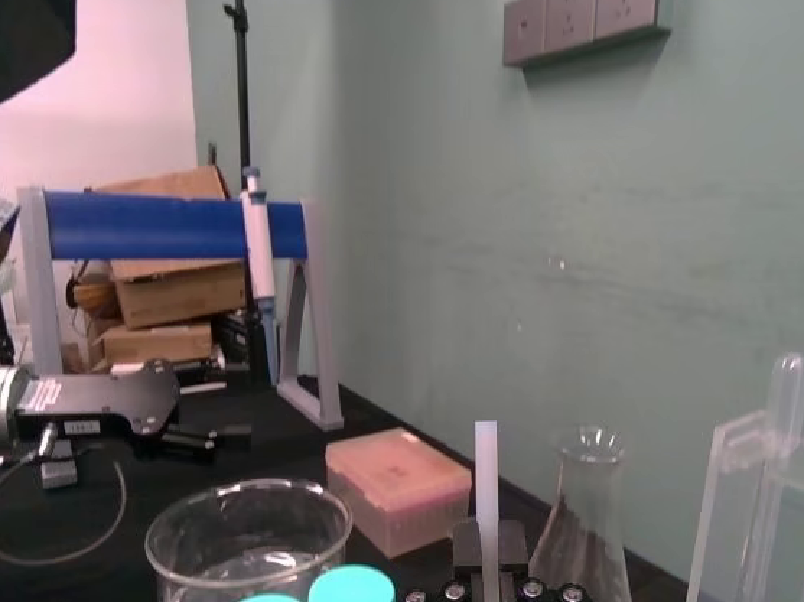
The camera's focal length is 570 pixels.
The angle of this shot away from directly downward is 81°.
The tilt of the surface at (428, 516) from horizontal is 87°.
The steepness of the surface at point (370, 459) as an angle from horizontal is 2°.
